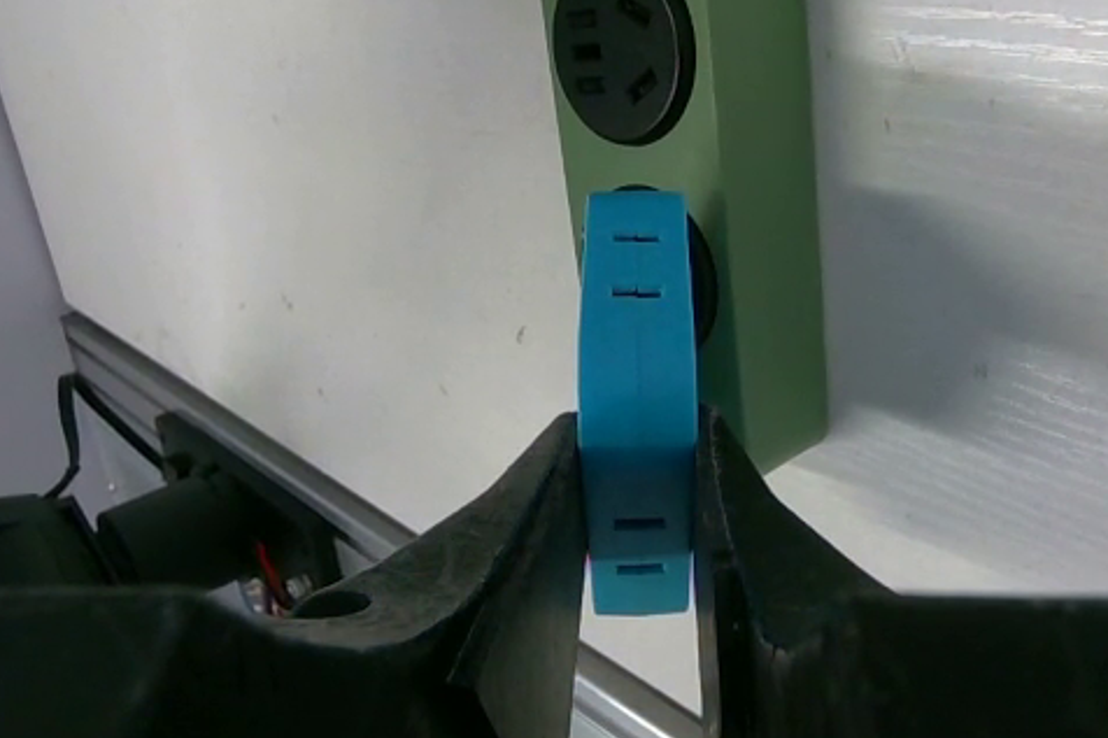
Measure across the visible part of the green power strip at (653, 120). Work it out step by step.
Actual size ≈ 5.2 cm
Edges: (559, 126), (810, 112)
Apparent size = √((810 − 559)² + (126 − 112)²) = 251 px
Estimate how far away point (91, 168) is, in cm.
52.9
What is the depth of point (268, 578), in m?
0.481
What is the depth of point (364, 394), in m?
0.366
